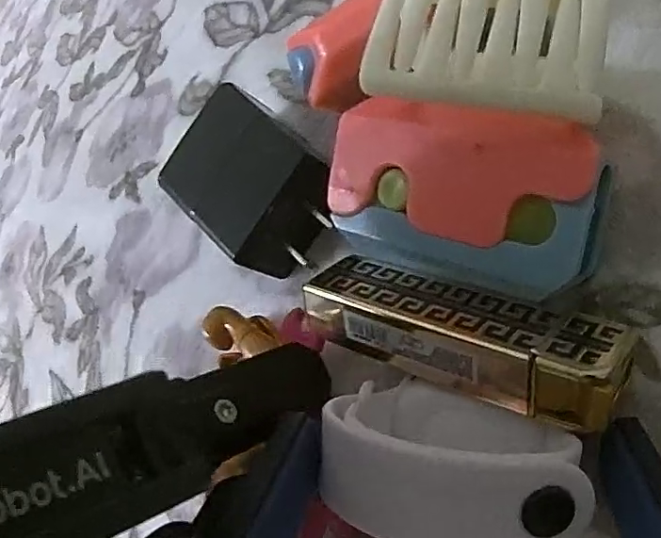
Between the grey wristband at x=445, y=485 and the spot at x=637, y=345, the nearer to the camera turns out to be the grey wristband at x=445, y=485.
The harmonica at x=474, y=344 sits 10.9 cm from the camera.
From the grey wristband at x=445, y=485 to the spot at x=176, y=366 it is 13.5 cm.
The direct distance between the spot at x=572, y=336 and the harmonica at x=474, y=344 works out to 2.0 cm.
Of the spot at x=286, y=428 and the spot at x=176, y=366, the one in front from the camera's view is the spot at x=286, y=428.
